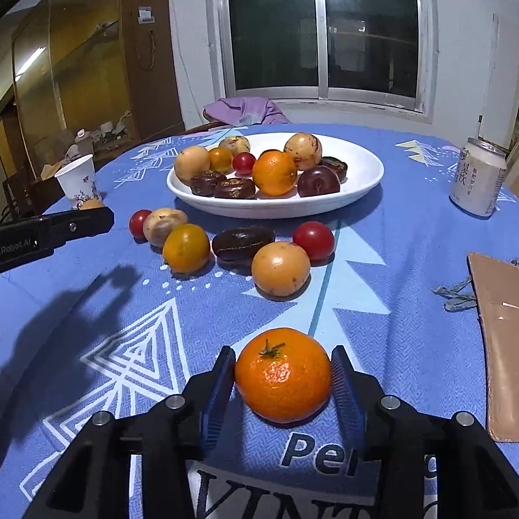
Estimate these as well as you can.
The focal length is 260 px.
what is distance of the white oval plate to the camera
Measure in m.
0.287 m
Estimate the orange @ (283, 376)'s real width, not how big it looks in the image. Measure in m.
0.042 m
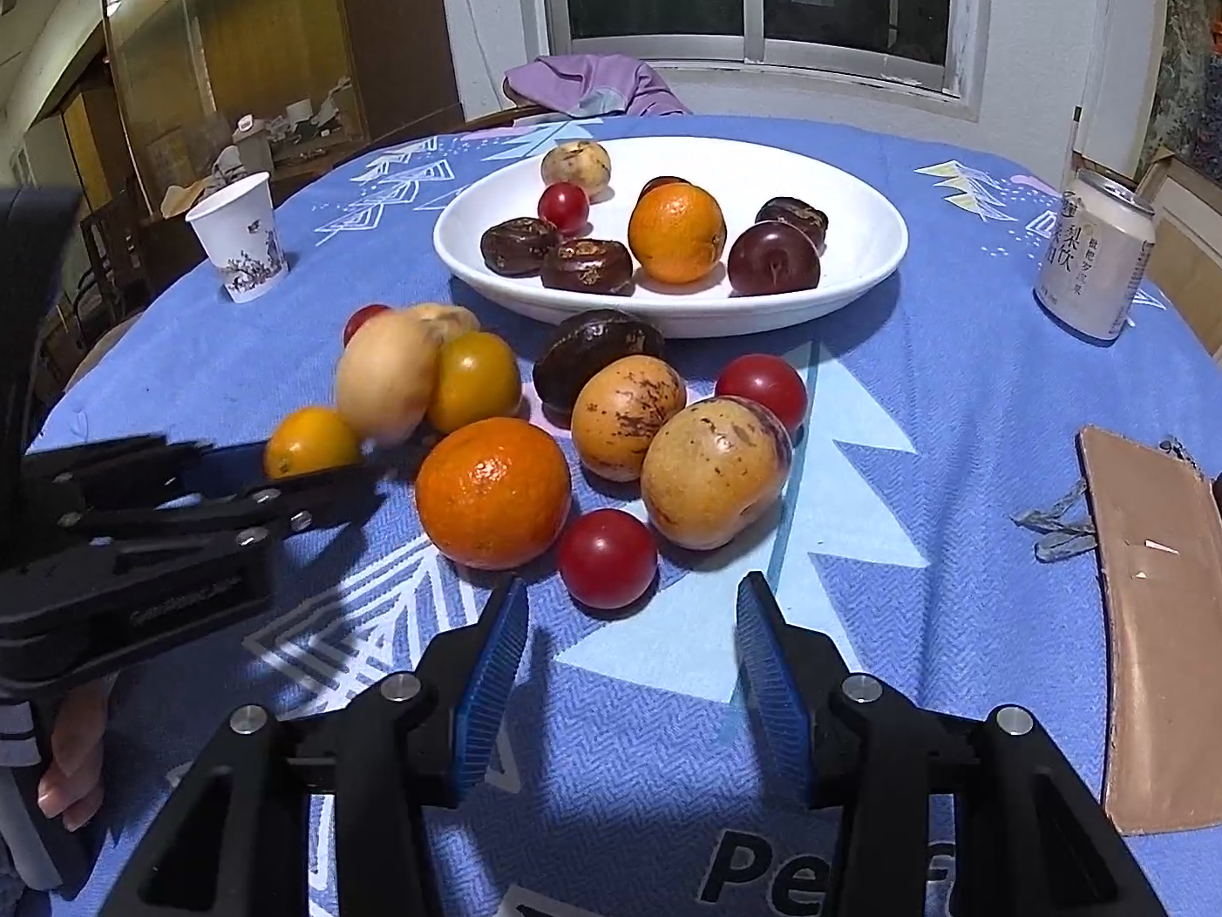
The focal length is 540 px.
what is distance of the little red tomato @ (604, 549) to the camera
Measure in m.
0.135 m
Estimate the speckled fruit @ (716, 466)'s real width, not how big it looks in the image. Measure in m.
0.043 m
